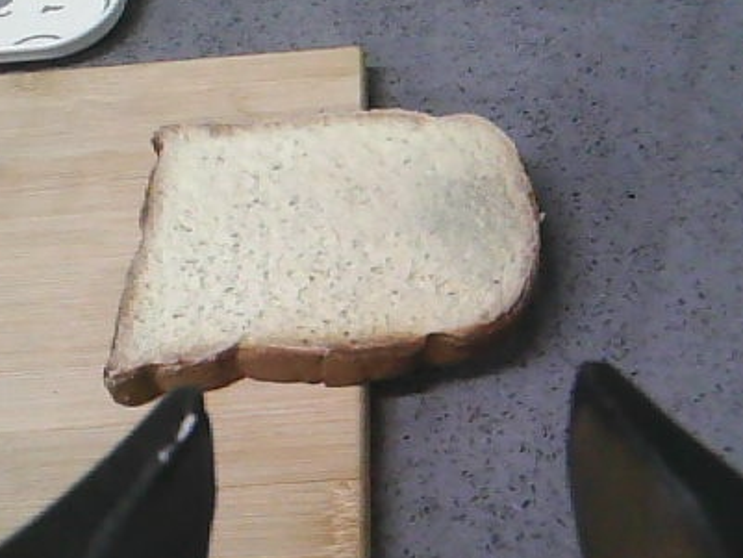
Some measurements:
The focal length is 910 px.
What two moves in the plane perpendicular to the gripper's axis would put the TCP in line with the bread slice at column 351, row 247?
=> Left by 0.5 inches, down by 2.0 inches
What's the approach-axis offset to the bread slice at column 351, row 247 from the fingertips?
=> 7.0 inches
